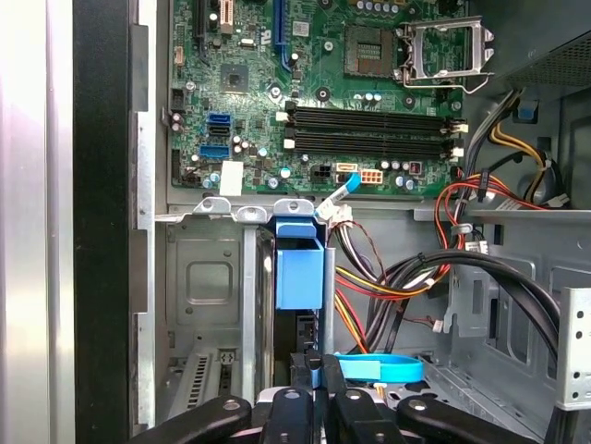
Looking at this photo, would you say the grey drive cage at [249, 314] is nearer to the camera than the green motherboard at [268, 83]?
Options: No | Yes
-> Yes
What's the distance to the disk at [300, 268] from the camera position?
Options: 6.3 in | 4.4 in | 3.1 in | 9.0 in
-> 6.3 in
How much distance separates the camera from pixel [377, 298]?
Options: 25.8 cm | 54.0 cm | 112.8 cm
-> 25.8 cm
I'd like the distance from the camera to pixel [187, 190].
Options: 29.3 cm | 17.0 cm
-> 29.3 cm
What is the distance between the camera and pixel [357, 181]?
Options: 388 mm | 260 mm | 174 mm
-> 260 mm
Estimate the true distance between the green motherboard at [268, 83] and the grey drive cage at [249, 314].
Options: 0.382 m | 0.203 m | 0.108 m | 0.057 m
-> 0.203 m
